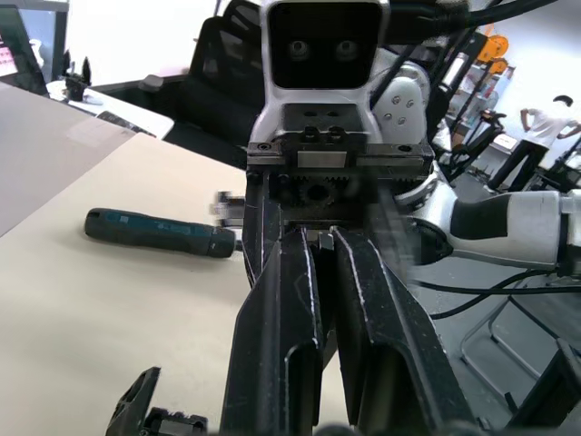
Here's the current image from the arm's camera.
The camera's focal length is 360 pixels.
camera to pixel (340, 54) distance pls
13.8 cm.
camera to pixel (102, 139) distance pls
59.0 cm.
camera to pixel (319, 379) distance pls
6.2 cm.
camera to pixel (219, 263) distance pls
43.5 cm.
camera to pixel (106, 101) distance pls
107.0 cm.
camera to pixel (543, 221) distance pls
28.5 cm.
